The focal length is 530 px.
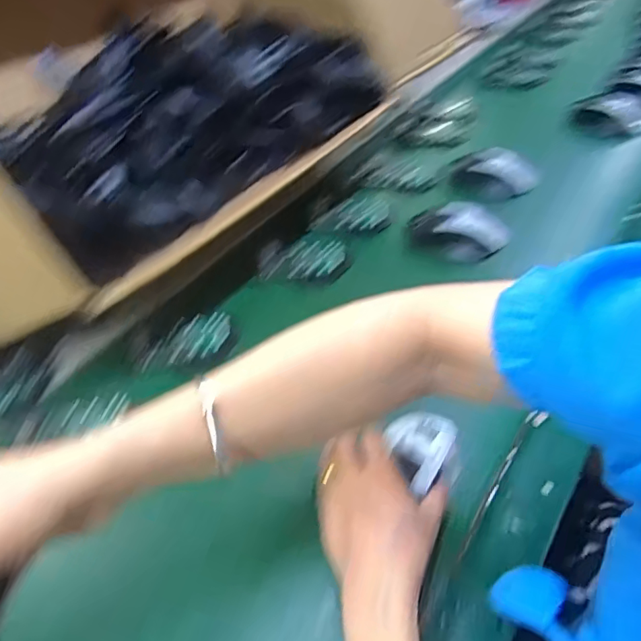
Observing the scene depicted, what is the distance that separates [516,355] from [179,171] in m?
0.503

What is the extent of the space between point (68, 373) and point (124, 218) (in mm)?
168

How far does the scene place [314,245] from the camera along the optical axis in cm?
65.0

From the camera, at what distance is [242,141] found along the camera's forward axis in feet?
2.176

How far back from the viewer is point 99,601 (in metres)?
0.382

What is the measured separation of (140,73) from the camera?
64.8 cm

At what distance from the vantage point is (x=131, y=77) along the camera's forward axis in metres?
0.643

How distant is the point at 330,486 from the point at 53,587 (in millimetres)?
209

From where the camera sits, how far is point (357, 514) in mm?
367

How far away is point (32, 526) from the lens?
10.43 inches

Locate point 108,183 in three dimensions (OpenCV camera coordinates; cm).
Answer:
(-23.7, -15.3, 59.0)

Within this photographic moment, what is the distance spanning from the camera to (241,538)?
438 mm

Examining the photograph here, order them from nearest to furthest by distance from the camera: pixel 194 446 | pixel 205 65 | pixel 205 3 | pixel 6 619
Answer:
1. pixel 194 446
2. pixel 6 619
3. pixel 205 65
4. pixel 205 3

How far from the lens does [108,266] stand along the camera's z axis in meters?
0.528

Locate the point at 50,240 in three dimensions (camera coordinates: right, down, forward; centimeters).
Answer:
(-21.9, -6.5, 42.8)

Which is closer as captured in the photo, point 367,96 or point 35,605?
point 35,605

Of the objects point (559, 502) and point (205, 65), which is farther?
point (205, 65)

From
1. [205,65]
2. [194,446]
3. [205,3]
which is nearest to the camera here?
[194,446]

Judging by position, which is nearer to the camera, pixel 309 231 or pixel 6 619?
pixel 6 619

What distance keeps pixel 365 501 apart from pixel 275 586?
0.389ft

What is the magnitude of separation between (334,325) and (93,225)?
334 mm

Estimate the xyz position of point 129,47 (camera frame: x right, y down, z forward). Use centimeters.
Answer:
(-23.4, -33.4, 64.7)

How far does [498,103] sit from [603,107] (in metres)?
0.179
